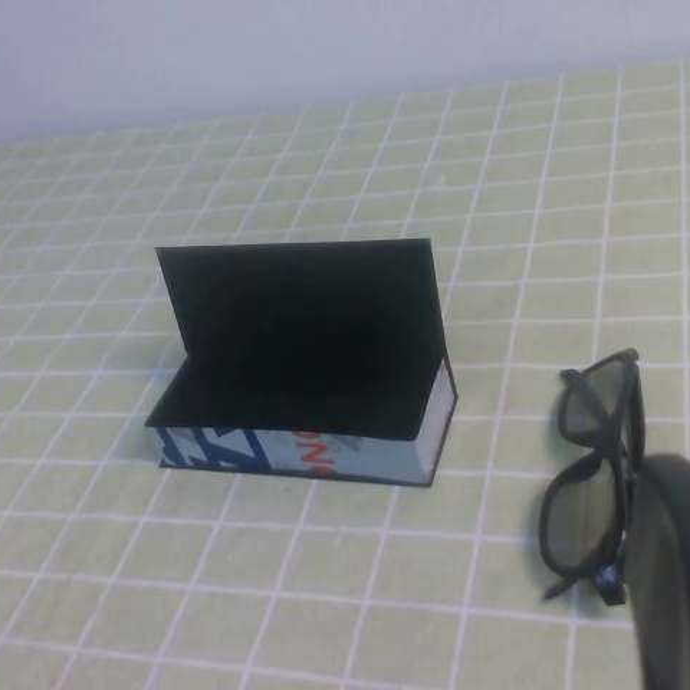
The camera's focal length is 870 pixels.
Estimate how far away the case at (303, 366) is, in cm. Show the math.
Actual size ≈ 12.6 cm
Edge pixels: (297, 474), (312, 243)
Size in the image = √((312 − 297)² + (474 − 243)²) = 231 px
Distance from the camera = focal length × actual size / size in the image = 870 × 12.6 / 231 = 47.5 cm
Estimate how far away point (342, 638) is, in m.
0.399
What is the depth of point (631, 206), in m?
0.578
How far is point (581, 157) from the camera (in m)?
0.638
